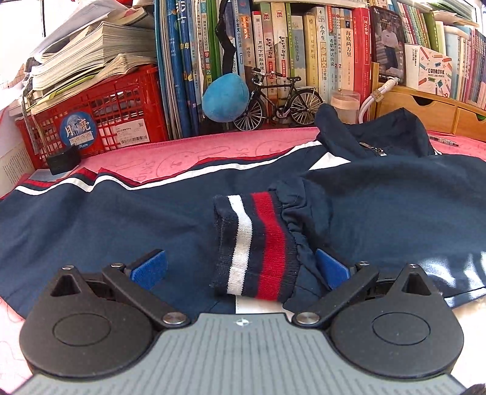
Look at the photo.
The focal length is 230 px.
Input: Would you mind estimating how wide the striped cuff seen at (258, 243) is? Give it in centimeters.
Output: 4.8cm.
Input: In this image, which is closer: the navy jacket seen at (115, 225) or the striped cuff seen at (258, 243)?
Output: The striped cuff.
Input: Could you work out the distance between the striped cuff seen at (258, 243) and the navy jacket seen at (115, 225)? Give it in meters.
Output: 0.143m.
